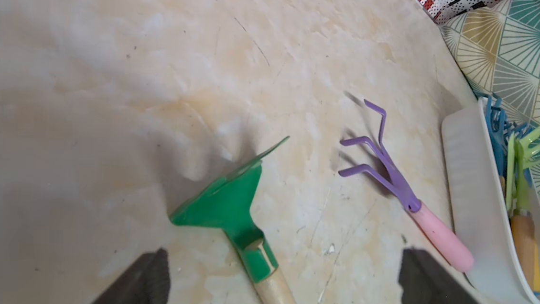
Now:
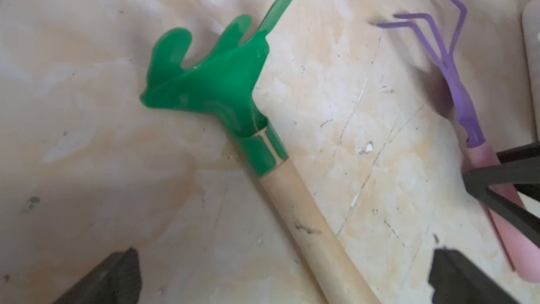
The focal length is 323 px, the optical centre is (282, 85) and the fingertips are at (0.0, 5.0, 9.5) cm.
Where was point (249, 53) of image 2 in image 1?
[248, 176]
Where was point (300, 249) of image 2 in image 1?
out of view
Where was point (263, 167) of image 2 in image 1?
[259, 275]
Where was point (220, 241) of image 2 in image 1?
out of view
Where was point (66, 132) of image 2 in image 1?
[116, 250]
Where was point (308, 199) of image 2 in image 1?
[292, 300]
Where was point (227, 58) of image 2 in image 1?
[233, 183]
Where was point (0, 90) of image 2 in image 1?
[72, 217]
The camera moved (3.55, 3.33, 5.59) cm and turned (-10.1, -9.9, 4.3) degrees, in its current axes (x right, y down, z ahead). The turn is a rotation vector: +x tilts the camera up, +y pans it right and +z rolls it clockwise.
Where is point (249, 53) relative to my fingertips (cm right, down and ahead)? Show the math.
In image 1: (248, 176)
Lens distortion: small, but non-square pixels can throw off triangulation
Depth by eye ≈ 16.6 cm
Right of the camera = (x − centre x) × depth ÷ focal length = (249 − 282) × 16.6 ÷ 323 = -1.7 cm
Down from the camera = (y − centre y) × depth ÷ focal length = (53 − 85) × 16.6 ÷ 323 = -1.6 cm
Offset = (right, down, depth) − fingertips = (-1.7, -1.6, 16.6) − (0.0, 5.0, 9.5) = (-1.7, -6.6, 7.1) cm
Would the fingertips close on that exact spot? no
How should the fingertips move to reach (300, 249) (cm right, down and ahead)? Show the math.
In image 1: out of view, so can't triangulate
Depth by eye ≈ 14.7 cm
Right of the camera ≈ 0.8 cm
Down from the camera ≈ 7.0 cm
Offset = (right, down, depth) − fingertips = (0.8, 7.0, 14.7) − (0.0, 5.0, 9.5) = (0.8, 2.0, 5.2) cm
Would the fingertips close on that exact spot? no
